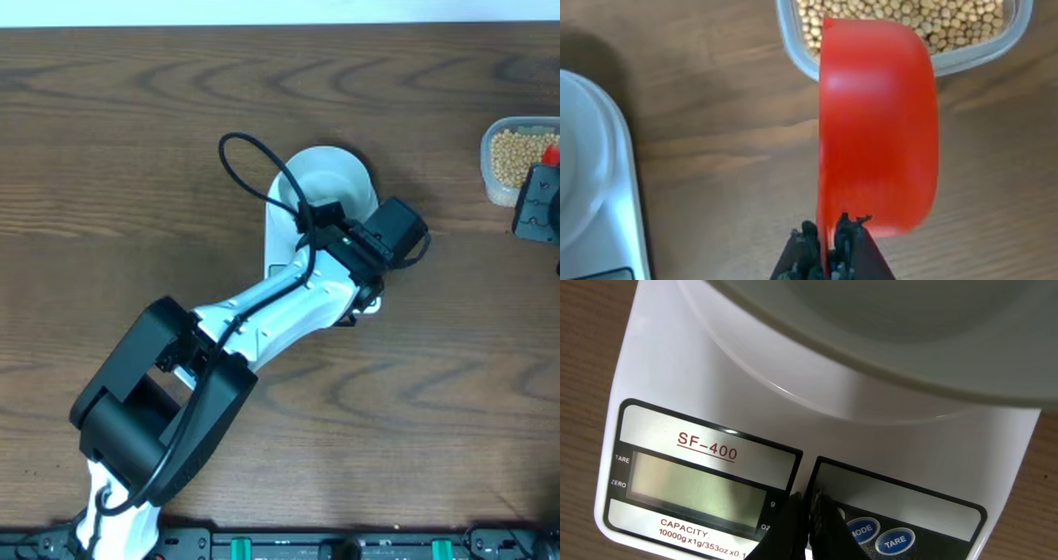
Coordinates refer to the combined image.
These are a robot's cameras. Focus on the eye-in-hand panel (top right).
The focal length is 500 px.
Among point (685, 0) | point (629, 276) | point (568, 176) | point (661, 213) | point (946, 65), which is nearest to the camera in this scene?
point (946, 65)

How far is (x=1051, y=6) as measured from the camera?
0.377 m

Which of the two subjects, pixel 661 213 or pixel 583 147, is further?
pixel 661 213

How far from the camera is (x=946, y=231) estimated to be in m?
0.355

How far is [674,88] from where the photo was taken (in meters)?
0.390

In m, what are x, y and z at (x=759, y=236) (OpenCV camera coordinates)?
(-0.035, 0.069, 0.366)

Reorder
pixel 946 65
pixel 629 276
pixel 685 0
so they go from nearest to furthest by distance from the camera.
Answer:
1. pixel 946 65
2. pixel 629 276
3. pixel 685 0

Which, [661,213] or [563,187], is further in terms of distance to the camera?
[661,213]

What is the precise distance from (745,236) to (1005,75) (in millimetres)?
227

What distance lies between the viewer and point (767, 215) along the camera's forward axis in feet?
1.206

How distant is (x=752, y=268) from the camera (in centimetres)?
36.3

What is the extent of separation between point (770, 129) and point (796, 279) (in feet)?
0.980

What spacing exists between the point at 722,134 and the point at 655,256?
10.0 centimetres

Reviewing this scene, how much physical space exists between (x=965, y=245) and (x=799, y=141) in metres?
0.138

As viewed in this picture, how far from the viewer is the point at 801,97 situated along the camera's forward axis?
1.246 ft

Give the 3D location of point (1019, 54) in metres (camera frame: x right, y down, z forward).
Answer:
(0.161, -0.066, 0.373)

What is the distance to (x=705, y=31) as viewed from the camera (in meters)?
0.396

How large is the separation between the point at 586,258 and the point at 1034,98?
1.118 feet

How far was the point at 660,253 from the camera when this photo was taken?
1.216 ft

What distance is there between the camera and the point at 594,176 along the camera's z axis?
0.343 metres

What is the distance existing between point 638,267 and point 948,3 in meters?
0.278

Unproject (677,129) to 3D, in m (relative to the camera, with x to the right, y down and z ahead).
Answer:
(-0.101, -0.009, 0.384)

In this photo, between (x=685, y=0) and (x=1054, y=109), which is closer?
(x=1054, y=109)
